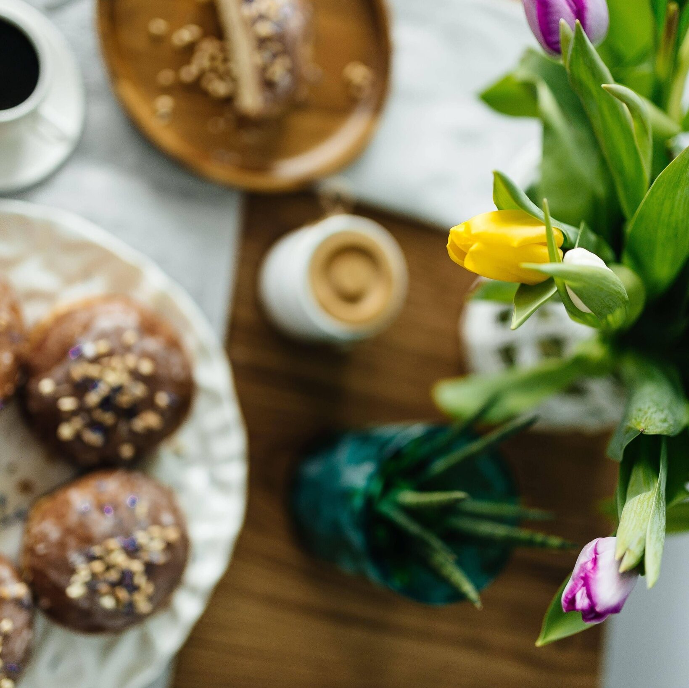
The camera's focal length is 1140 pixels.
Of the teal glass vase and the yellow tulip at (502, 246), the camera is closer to the yellow tulip.
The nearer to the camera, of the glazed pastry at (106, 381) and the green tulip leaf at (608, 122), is the green tulip leaf.
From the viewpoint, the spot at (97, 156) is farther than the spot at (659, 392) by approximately 153mm.
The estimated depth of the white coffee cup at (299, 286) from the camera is 643mm.
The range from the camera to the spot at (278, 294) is 666mm.
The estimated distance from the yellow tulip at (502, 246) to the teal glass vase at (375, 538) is 228mm.
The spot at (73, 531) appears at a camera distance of 590mm.
